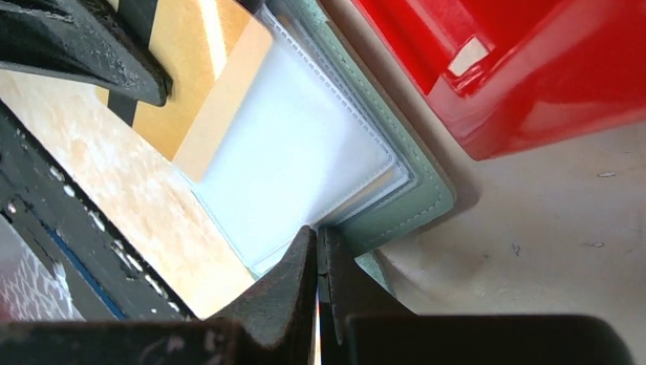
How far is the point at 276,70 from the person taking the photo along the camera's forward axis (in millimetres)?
132

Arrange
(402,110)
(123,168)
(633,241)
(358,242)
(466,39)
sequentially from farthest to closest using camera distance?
(123,168)
(358,242)
(402,110)
(633,241)
(466,39)

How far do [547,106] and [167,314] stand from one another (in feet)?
0.805

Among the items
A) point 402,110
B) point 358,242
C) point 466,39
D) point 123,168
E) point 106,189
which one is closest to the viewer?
point 466,39

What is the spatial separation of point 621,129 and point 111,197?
24.6cm

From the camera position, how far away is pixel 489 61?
0.075 meters

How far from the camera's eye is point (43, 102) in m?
0.269

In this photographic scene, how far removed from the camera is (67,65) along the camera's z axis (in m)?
0.156

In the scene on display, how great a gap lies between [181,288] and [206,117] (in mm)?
123

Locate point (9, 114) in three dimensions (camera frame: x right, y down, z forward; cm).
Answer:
(-21.6, -4.7, 31.4)

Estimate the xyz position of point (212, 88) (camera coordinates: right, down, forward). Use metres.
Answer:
(-0.035, -0.030, 0.145)

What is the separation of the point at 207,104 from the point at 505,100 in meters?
0.102

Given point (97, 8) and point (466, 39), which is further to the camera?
point (97, 8)

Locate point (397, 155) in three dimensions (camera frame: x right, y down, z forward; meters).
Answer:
(0.020, -0.007, 0.120)

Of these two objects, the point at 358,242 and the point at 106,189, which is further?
the point at 106,189

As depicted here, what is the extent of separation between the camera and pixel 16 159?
33.2 cm

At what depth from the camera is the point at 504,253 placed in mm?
117

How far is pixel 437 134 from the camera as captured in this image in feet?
0.382

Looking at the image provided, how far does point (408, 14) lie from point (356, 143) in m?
0.050

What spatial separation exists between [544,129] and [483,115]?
0.010 m

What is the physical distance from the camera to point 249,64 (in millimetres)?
132

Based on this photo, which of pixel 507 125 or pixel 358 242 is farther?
pixel 358 242

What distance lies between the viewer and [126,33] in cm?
14.1
